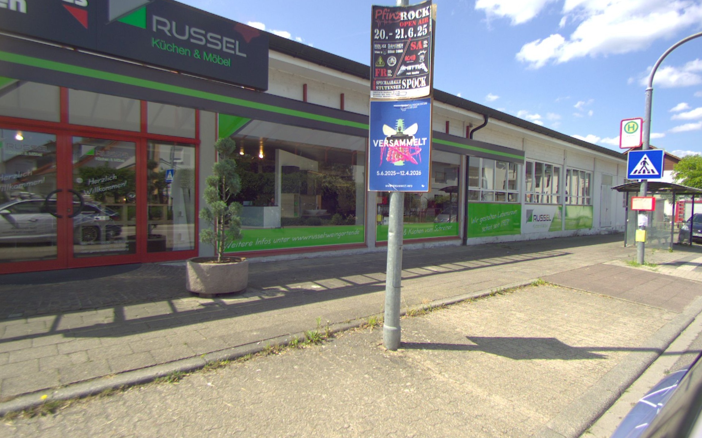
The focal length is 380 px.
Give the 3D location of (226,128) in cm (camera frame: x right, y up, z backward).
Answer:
(-255, 178, -766)

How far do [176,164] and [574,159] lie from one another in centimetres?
1949

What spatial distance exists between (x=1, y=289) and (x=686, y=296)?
10.6m

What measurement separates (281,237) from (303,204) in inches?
101

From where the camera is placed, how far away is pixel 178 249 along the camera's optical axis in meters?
7.62

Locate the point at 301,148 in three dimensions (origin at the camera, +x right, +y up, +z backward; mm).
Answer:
(-1389, 1901, -10532)

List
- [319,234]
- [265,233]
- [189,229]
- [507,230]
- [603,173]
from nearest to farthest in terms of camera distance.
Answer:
[189,229]
[265,233]
[319,234]
[507,230]
[603,173]

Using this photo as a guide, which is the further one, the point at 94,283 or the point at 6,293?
the point at 94,283

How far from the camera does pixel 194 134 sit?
7230mm

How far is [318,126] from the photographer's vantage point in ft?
21.5

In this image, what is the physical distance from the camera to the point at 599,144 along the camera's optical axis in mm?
19706

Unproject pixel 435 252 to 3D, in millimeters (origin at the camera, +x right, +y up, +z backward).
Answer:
(2376, -909, -10637)

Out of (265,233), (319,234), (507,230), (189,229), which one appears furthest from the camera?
(507,230)

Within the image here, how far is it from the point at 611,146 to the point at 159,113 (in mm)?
22784

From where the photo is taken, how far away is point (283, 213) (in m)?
9.59

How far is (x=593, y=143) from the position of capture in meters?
19.4

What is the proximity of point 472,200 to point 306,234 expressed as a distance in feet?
23.4

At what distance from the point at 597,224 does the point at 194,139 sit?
75.6 ft

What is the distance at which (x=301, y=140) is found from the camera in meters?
8.85

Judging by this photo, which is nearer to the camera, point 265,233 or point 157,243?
point 265,233

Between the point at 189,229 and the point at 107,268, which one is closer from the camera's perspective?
the point at 107,268

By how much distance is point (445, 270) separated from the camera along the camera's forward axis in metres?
7.65

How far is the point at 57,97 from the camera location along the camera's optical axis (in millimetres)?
5849
